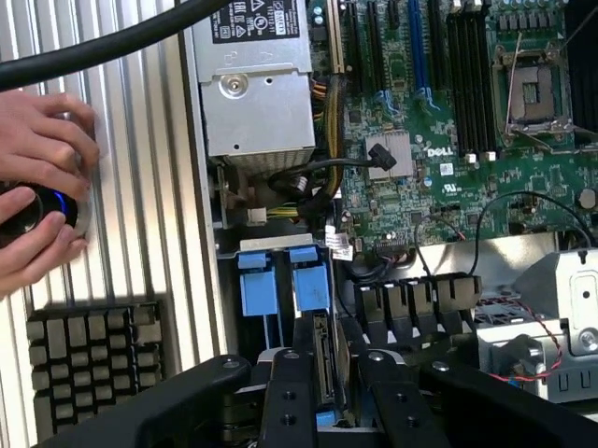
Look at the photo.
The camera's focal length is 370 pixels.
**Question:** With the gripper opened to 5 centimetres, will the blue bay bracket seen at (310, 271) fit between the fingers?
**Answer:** yes

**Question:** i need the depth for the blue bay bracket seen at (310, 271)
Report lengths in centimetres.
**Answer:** approximately 22.8 centimetres

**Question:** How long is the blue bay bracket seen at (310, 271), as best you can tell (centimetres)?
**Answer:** approximately 3.9 centimetres

